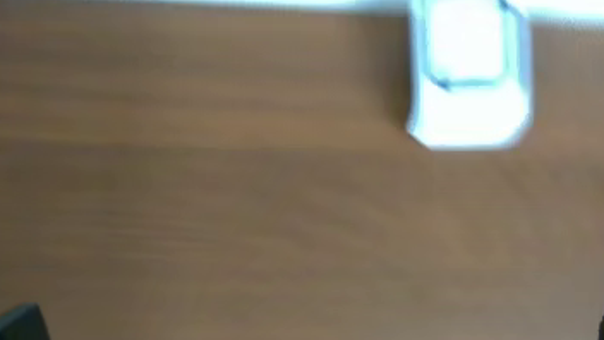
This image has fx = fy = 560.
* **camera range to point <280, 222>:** 19.3 inches
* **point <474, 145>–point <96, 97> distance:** 13.9 inches
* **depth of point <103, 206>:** 19.3 inches
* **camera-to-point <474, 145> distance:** 20.3 inches
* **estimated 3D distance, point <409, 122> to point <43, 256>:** 13.3 inches
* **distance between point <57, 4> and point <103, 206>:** 8.3 inches
